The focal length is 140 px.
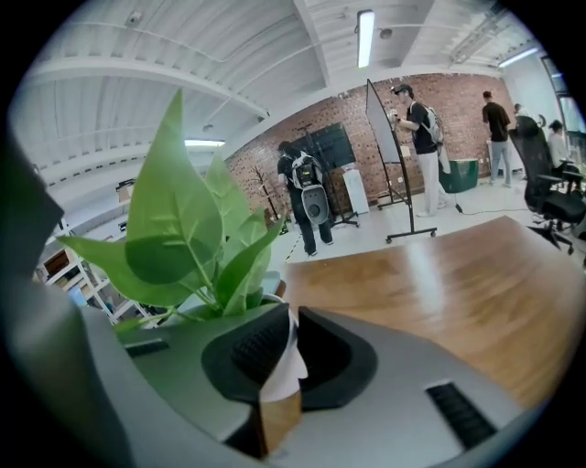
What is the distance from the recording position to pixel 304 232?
1.871 meters

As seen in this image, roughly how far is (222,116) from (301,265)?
3410 mm

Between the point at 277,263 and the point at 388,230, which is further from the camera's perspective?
the point at 277,263

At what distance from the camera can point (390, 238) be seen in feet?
4.620

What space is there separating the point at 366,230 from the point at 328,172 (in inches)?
42.84

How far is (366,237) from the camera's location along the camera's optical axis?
5.667 feet

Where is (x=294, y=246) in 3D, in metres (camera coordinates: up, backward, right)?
(-0.254, -2.404, 0.025)

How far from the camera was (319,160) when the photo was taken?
2.062 m

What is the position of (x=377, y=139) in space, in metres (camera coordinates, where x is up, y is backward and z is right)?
(1.440, -1.712, 1.315)

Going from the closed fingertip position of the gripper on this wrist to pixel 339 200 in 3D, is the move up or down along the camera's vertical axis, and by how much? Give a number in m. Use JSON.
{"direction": "up", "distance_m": 0.729}

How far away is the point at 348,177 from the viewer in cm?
233.8

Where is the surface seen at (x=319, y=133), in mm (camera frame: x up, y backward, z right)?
(1580, -1933, 420)

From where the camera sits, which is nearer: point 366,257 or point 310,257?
point 366,257

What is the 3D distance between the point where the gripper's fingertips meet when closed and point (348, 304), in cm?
16.0

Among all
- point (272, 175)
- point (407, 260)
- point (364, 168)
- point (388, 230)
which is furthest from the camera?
point (272, 175)

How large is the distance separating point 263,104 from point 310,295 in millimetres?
3690

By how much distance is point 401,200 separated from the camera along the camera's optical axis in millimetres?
2232

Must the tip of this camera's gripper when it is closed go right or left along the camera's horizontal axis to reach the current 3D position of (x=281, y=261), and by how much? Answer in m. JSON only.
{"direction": "left", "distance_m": 0.166}

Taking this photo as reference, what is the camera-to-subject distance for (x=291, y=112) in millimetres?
2498

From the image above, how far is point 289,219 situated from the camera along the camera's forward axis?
329.3 cm

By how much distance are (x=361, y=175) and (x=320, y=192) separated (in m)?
1.559

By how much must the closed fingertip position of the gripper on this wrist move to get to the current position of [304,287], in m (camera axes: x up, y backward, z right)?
(-0.071, -0.188, 0.033)

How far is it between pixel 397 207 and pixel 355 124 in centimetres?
182.4

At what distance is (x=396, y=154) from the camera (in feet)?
3.592

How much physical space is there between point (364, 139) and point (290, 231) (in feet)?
8.330

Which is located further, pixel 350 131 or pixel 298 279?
pixel 350 131

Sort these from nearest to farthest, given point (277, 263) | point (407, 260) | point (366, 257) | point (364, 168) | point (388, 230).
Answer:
point (407, 260) → point (366, 257) → point (388, 230) → point (277, 263) → point (364, 168)
